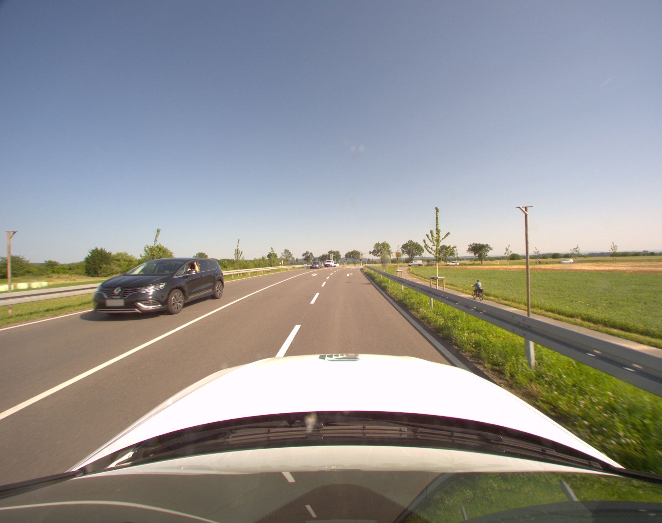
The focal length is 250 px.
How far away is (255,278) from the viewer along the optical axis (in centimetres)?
2131

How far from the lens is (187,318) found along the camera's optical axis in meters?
6.72

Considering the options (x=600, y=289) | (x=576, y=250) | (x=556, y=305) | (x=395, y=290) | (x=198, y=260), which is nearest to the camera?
(x=198, y=260)

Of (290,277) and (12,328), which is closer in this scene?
(12,328)

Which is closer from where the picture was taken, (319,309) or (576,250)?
(319,309)

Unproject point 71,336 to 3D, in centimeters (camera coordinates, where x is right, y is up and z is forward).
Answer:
(-547, -156, 514)

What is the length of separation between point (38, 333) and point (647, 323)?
71.4ft

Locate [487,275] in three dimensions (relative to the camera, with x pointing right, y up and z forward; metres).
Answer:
(25.20, -2.52, 41.09)

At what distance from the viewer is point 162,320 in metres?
6.52

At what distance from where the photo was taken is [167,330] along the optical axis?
554 cm

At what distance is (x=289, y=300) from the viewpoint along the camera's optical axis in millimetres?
9563

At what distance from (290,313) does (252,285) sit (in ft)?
31.2

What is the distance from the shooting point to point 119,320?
6501 millimetres

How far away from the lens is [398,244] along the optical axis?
29.0 m

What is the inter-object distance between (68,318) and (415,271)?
58435 millimetres

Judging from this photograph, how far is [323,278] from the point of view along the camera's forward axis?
21599 millimetres

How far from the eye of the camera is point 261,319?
21.4 ft

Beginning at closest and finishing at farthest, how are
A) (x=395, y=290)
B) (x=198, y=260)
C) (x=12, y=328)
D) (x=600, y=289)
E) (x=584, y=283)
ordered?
(x=12, y=328) < (x=198, y=260) < (x=395, y=290) < (x=600, y=289) < (x=584, y=283)

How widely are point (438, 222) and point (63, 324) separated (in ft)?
52.0

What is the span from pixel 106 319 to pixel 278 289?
7.56m

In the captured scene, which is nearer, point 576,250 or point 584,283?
point 584,283

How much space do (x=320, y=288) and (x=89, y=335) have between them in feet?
31.8

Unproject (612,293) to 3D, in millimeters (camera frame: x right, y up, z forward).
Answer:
(23348, -2756, 20871)
